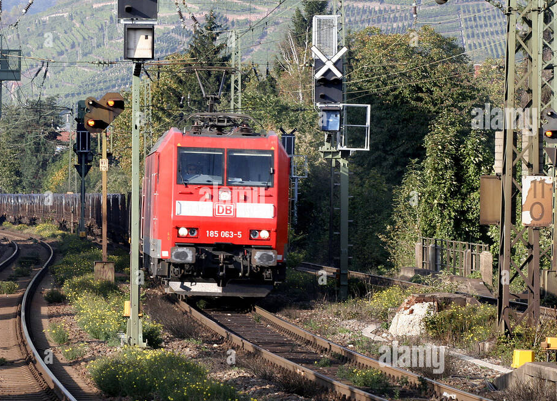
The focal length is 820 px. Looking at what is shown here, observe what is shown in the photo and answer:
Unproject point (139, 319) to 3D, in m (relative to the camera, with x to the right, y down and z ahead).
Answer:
(-2.36, 2.01, 13.82)

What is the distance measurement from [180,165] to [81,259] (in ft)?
42.9

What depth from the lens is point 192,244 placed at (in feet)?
56.4

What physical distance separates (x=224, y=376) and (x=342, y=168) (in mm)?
9640

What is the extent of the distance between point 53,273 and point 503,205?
58.9 feet

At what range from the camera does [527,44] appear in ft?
49.2

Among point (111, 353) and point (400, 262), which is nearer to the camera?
point (111, 353)

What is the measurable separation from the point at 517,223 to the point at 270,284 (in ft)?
30.3

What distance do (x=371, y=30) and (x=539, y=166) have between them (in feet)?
188

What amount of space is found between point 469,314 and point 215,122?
6.89 m

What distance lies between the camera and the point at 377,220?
32070 mm

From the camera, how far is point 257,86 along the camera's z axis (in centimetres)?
6135

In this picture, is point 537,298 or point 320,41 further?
point 320,41

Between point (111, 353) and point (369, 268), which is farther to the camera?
point (369, 268)

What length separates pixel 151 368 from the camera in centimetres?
1147

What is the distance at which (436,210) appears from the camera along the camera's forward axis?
91.1 ft

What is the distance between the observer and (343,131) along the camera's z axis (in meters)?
22.1

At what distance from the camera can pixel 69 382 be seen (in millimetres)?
11653

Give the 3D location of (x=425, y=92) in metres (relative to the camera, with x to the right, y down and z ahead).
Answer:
(6.75, -4.97, 38.66)

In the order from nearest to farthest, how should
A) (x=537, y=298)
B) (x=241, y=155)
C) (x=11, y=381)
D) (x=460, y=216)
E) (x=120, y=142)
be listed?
(x=11, y=381), (x=537, y=298), (x=241, y=155), (x=460, y=216), (x=120, y=142)

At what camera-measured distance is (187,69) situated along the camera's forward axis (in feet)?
154

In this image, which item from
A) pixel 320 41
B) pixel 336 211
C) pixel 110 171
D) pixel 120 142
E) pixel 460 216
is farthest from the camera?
pixel 110 171

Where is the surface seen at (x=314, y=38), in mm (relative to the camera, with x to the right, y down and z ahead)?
(909, -4124, 21293)
